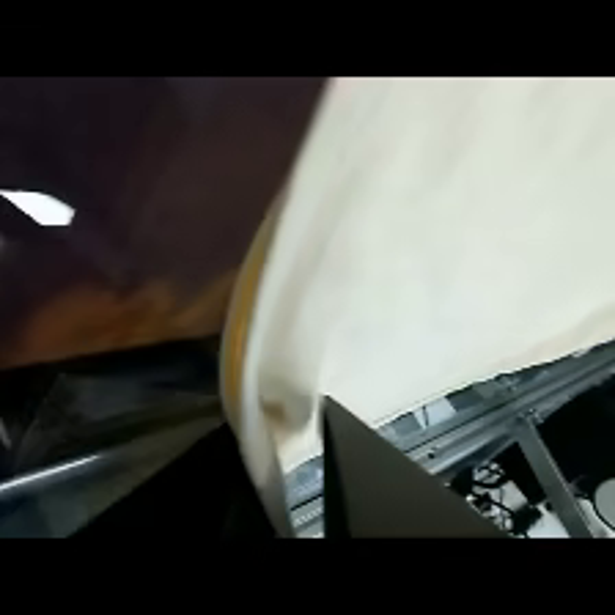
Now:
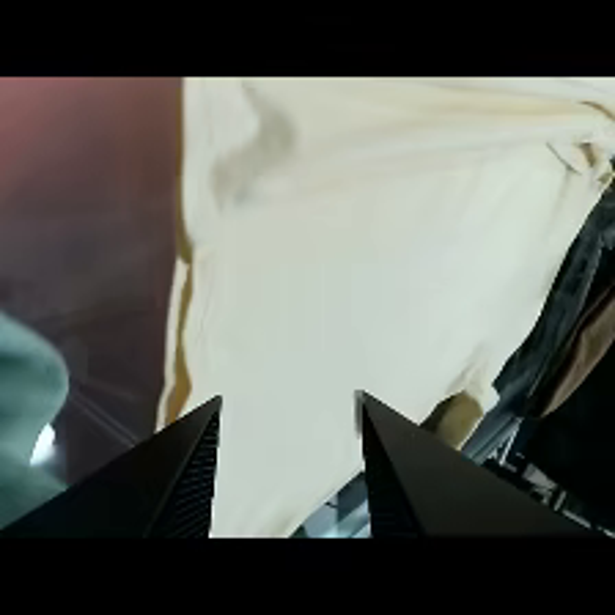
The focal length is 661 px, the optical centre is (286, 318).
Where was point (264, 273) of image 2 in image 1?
out of view
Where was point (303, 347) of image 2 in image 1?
out of view
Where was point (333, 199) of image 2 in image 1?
out of view
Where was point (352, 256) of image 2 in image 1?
out of view
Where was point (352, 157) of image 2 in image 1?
out of view
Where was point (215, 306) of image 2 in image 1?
out of view
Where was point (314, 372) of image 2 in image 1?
out of view
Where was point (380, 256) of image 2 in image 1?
out of view
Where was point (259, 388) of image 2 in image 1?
out of view
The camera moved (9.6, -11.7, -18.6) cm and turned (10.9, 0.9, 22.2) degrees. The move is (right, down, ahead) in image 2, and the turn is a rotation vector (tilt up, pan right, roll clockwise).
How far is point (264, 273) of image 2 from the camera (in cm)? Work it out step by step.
In image 1: out of view, so can't triangulate
Depth by eye ≈ 30.7 cm
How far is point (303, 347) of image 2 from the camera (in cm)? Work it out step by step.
In image 1: out of view, so can't triangulate
Depth by eye ≈ 37.1 cm
